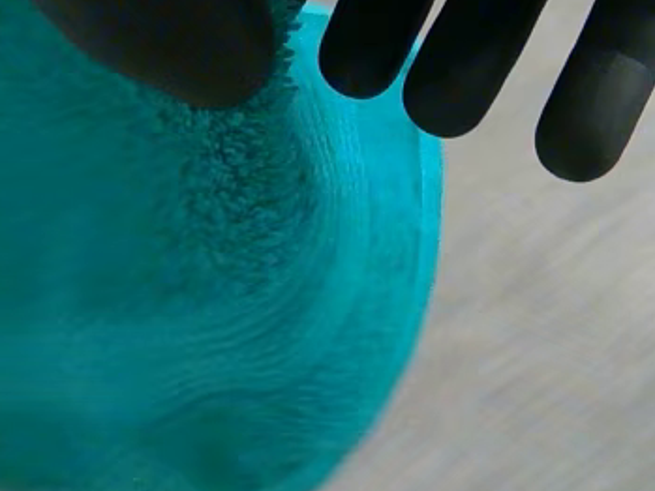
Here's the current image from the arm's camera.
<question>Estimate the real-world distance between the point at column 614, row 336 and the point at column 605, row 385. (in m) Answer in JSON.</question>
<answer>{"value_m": 0.040}</answer>
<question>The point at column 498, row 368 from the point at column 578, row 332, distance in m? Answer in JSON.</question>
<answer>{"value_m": 0.072}</answer>
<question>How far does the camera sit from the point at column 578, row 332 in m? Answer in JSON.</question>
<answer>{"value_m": 0.601}</answer>
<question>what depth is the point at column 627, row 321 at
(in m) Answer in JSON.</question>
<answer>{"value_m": 0.601}</answer>
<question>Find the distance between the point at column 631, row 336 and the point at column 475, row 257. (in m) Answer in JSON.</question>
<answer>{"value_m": 0.144}</answer>
